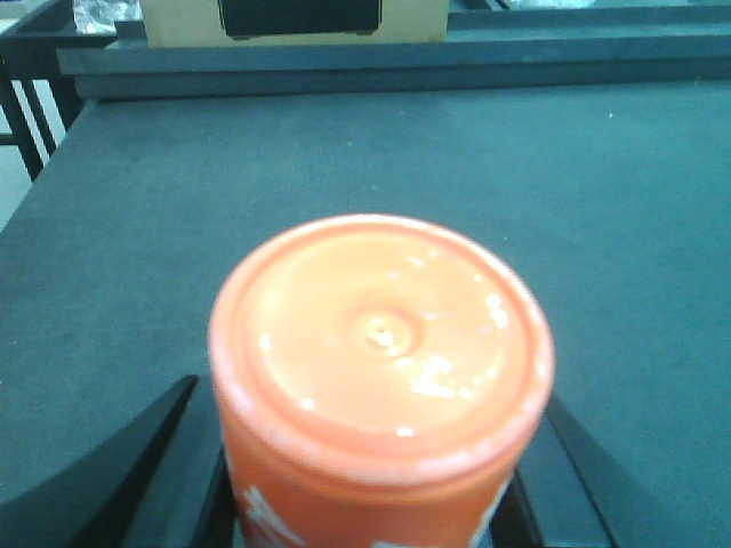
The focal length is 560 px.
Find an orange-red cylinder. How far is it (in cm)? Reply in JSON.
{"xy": [383, 365], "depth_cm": 8.3}
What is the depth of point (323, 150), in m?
0.789
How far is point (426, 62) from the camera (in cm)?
91.0
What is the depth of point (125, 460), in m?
0.087
